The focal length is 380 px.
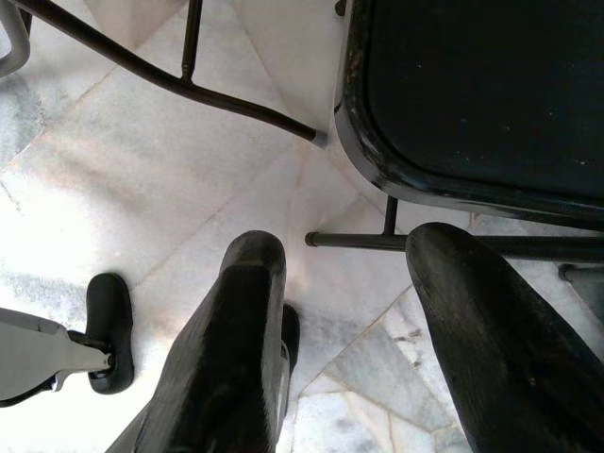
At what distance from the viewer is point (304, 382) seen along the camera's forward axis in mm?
633

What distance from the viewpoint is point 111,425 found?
633 mm

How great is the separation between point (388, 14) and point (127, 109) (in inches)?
21.68

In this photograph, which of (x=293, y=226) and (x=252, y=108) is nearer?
(x=252, y=108)

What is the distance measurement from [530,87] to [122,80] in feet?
2.12

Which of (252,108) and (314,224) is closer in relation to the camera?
(252,108)

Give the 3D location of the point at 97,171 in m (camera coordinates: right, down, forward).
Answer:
(-0.355, -0.090, 0.656)

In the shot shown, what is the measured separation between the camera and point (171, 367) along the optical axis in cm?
6.2

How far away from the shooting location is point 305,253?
2.113 ft

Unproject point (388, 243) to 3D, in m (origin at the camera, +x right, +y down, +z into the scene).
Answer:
(0.107, 0.025, 0.474)

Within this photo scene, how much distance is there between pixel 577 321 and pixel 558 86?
55.7 cm

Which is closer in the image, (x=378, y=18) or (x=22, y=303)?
(x=378, y=18)

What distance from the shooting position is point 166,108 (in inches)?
25.90

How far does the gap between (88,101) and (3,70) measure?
148mm

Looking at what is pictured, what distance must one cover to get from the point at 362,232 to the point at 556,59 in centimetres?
42.3

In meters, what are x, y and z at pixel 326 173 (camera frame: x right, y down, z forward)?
(0.040, -0.085, 0.649)

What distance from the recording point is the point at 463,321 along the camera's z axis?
0.07 m

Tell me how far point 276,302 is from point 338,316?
0.58 m

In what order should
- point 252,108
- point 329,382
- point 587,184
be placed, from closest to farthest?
point 587,184 → point 252,108 → point 329,382

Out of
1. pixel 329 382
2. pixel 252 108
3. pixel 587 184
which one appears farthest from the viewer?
pixel 329 382

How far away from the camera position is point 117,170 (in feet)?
2.15

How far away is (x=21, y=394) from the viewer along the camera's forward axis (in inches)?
15.59

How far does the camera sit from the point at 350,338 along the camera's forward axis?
2.084 ft
